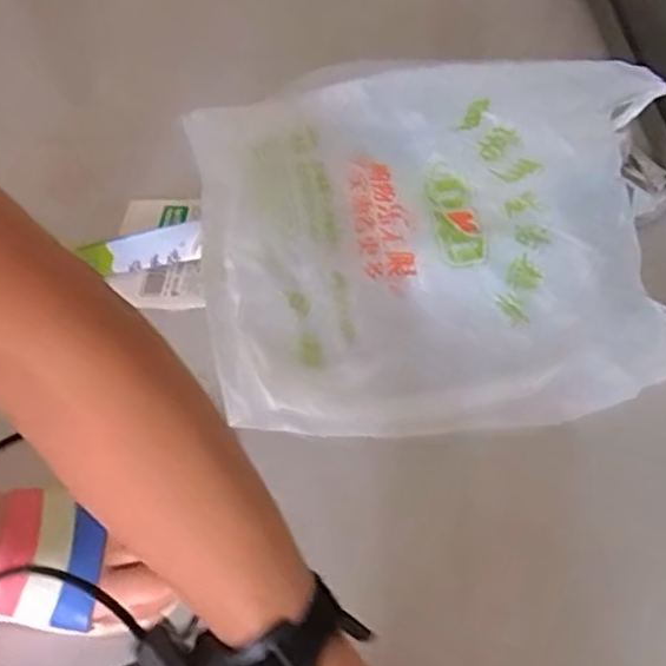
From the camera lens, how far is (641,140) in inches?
29.00

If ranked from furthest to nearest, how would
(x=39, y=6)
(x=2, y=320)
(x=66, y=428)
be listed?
(x=39, y=6) > (x=66, y=428) > (x=2, y=320)

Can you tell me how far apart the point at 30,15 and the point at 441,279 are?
165.2 cm

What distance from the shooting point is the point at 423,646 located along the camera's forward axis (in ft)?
1.71

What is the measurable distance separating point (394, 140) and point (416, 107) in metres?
0.03

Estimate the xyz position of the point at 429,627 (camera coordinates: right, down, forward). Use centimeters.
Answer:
(7.0, 21.1, 52.5)

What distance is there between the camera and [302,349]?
589 millimetres

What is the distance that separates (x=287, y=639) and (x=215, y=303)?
1.003 ft

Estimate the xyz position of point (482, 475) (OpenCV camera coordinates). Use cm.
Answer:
(11.7, 11.1, 56.4)

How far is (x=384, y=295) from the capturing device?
58.9 cm

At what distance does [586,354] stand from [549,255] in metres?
0.09

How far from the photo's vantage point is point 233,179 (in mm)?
585

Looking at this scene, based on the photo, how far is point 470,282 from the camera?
598 mm

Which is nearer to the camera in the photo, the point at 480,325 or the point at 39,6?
the point at 480,325

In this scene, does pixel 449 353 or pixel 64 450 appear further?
pixel 449 353

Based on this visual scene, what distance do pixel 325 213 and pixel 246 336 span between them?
4.54 inches

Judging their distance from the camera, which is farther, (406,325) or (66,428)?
(406,325)

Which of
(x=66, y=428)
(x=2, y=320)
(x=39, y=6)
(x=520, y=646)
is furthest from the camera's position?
(x=39, y=6)

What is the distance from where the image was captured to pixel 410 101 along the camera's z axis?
58.5 cm

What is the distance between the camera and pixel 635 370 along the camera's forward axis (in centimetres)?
58.2

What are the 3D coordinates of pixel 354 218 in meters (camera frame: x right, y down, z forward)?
(0.017, -0.092, 0.577)

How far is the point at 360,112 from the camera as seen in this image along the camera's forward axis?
0.59m

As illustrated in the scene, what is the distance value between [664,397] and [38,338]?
0.49 meters
